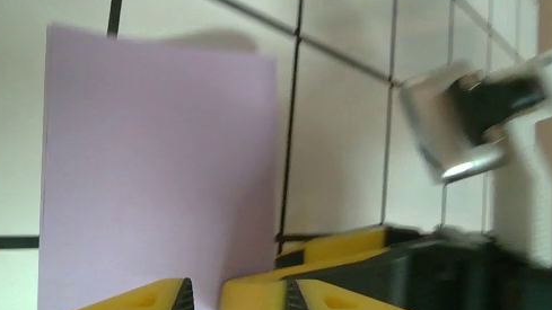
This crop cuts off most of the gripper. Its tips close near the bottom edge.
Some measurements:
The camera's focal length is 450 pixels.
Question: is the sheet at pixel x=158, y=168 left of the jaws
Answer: Yes.

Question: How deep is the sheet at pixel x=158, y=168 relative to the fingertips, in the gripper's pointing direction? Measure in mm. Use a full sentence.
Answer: Measured along the approach axis, the fingertips are short of the sheet at pixel x=158, y=168 by 73 mm.

